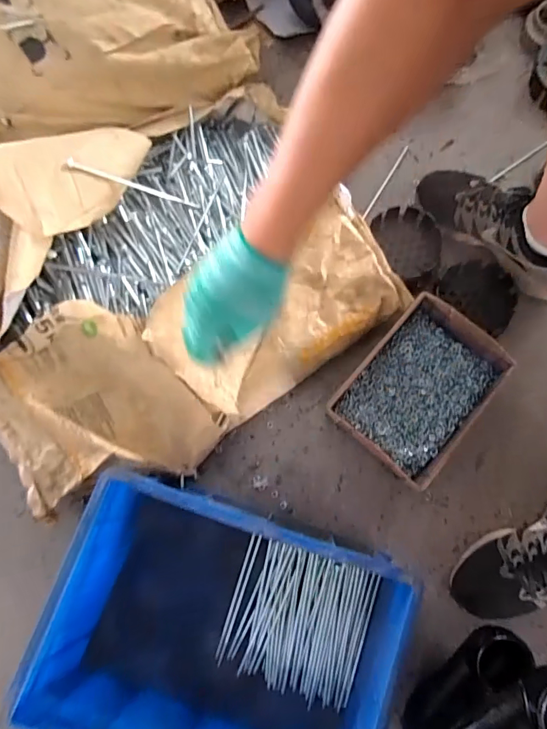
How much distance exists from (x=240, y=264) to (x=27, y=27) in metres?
0.495

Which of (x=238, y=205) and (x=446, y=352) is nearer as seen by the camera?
(x=446, y=352)

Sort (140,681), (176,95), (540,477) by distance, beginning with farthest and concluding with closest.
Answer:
(176,95), (540,477), (140,681)

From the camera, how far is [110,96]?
658 millimetres

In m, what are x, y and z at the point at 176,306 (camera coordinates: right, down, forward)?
(-0.127, -0.076, 0.593)

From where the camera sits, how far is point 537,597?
50.8 centimetres

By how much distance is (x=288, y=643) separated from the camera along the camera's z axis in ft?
1.809

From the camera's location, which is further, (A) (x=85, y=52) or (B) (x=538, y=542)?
(A) (x=85, y=52)

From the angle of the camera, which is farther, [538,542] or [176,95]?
[176,95]

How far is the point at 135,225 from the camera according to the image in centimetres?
69.4

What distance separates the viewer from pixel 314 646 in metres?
0.545

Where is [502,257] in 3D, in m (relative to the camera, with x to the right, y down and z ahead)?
(0.363, -0.165, 0.641)

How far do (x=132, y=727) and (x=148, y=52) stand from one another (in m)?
0.881

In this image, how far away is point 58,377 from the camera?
2.011 ft

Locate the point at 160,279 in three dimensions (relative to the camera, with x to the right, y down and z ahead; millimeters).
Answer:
(-169, -127, 677)

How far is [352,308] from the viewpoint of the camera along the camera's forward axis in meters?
0.630

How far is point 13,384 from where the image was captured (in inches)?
23.93

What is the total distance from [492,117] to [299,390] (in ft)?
2.057

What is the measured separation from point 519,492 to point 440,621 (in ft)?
0.754

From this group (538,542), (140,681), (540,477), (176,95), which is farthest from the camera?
(176,95)

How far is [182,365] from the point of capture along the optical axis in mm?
579

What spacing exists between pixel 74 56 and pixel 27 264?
11.42 inches

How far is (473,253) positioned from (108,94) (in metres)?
0.592
